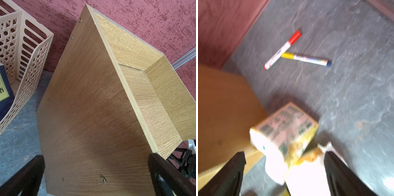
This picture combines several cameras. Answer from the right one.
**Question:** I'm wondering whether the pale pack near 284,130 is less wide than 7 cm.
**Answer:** no

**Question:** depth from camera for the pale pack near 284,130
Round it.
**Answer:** The depth is 21 cm.

